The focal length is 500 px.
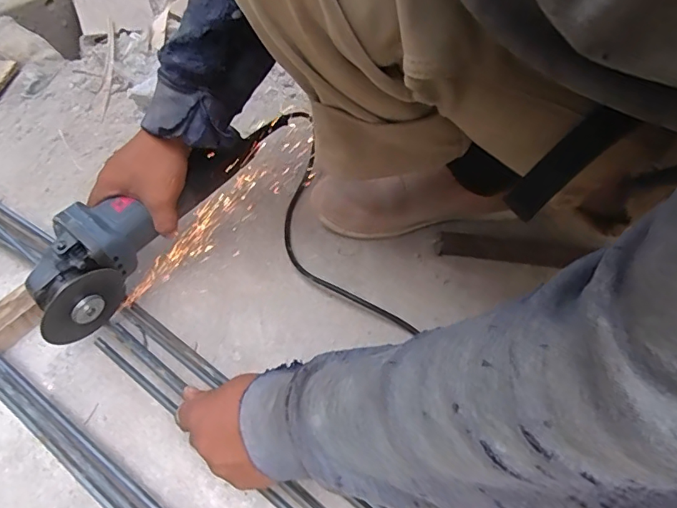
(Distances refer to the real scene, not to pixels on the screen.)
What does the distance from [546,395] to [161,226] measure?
0.38 metres

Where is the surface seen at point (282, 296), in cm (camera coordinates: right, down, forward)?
(-6.2, 4.5, 53.1)

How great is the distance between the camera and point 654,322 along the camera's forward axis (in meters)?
0.16

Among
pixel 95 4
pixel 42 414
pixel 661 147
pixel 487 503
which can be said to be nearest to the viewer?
pixel 487 503

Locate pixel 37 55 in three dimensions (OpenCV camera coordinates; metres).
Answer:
(-0.488, -0.321, 0.763)

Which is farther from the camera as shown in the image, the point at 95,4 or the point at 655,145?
the point at 95,4

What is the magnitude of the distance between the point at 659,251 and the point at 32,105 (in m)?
0.83

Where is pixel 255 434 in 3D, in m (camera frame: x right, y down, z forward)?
(-0.059, 0.127, 0.348)

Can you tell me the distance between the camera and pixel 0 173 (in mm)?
637

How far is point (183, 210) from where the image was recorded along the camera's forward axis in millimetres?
499

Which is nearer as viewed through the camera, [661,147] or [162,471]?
[661,147]

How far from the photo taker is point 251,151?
54.0 centimetres

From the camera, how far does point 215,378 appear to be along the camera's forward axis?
464mm

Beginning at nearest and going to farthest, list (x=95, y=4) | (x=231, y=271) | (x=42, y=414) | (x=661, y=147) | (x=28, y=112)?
(x=661, y=147) < (x=42, y=414) < (x=231, y=271) < (x=28, y=112) < (x=95, y=4)

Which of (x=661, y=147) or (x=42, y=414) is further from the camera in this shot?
(x=42, y=414)

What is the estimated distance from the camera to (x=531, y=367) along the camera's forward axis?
19.4 centimetres

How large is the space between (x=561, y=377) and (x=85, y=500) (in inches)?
15.61

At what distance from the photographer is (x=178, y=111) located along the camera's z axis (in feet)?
1.40

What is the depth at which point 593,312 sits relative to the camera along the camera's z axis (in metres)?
0.18

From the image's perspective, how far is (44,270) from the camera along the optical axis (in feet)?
1.35

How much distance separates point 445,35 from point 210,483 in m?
0.38

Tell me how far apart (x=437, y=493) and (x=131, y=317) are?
356mm

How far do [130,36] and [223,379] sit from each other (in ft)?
2.31
